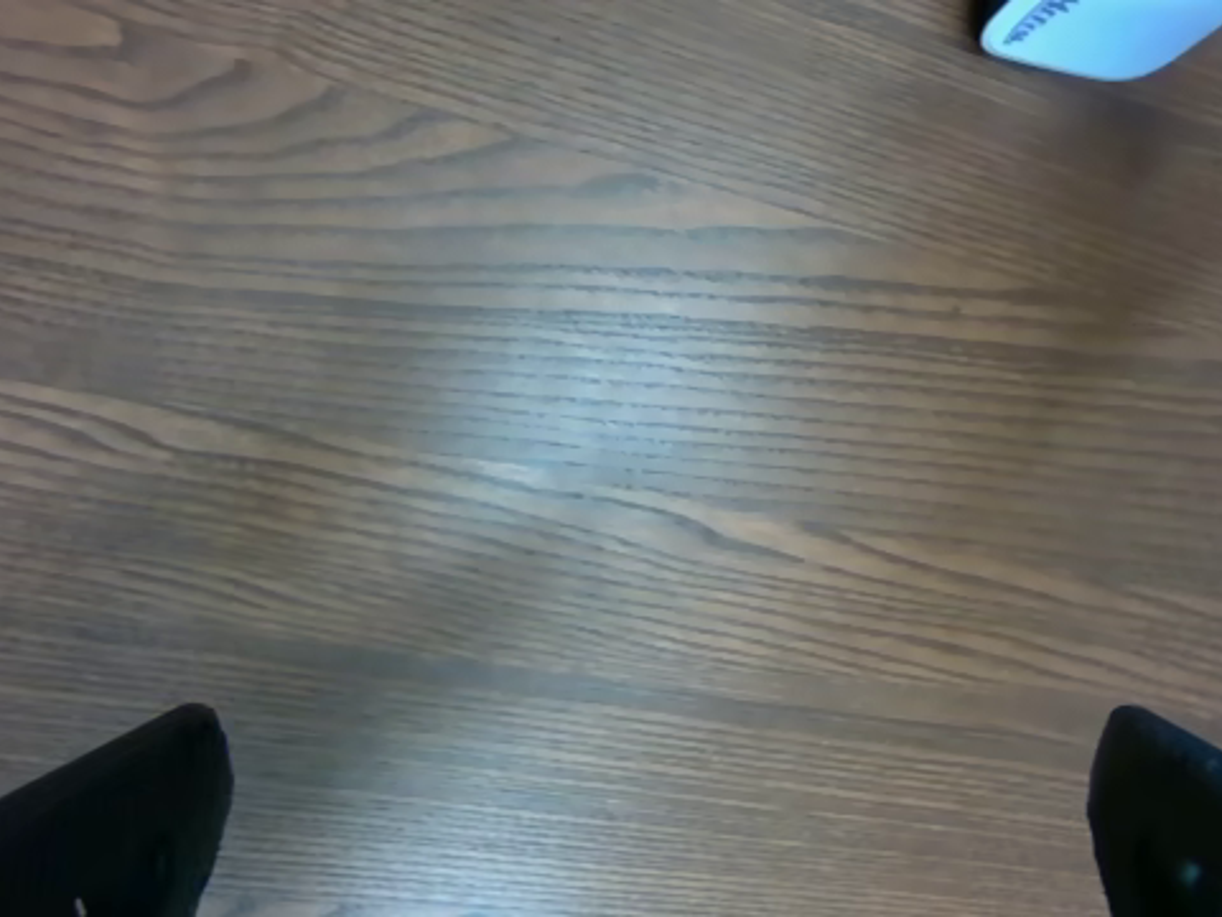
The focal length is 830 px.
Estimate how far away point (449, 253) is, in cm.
29.7
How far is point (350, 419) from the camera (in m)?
0.29
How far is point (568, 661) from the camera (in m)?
0.31
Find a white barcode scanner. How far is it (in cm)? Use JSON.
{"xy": [1103, 39], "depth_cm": 32.8}
